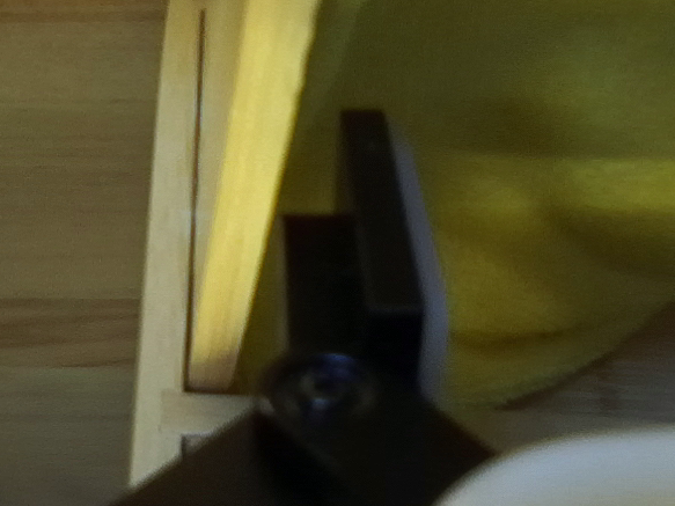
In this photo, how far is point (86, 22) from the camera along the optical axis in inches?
8.89

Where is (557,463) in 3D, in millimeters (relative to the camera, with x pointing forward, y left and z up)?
(78, -13, -13)

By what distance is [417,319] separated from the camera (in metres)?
0.11

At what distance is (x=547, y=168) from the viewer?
0.21 metres

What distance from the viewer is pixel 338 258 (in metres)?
0.13

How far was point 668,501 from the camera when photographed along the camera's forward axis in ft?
0.25

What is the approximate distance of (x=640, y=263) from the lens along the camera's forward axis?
0.23 m

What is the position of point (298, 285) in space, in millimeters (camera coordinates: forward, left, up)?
(123, 4, -3)

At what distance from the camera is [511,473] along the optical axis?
0.08 m

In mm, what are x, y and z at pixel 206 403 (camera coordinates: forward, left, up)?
(162, 17, -20)

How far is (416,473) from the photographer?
0.10 metres

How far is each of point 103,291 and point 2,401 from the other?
88mm

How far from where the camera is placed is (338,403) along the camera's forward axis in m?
0.10
